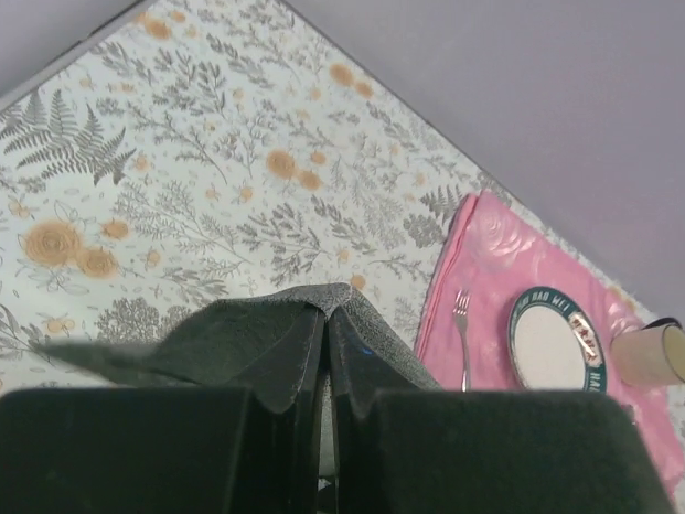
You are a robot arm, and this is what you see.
The spot at pixel [523, 428] vs the spot at pixel [575, 32], which is nearer the lens?
A) the spot at pixel [575, 32]
B) the spot at pixel [523, 428]
=> B
The fork at [462, 336] vs the spot at pixel [118, 81], which is nearer the lens?
A) the fork at [462, 336]
B) the spot at pixel [118, 81]
=> B
The spot at pixel [652, 83] vs the spot at pixel [116, 214], which is nearer the lens?
A) the spot at pixel [116, 214]
B) the spot at pixel [652, 83]
=> A
The spot at pixel [425, 47] vs the spot at pixel [145, 309], which is nearer the lens?
A) the spot at pixel [425, 47]
B) the spot at pixel [145, 309]
=> B
Judging from the image, how far is the spot at pixel [575, 32] from the fork at [462, 336]?
A) 0.406 meters
B) 0.868 meters
C) 1.852 meters
=> A
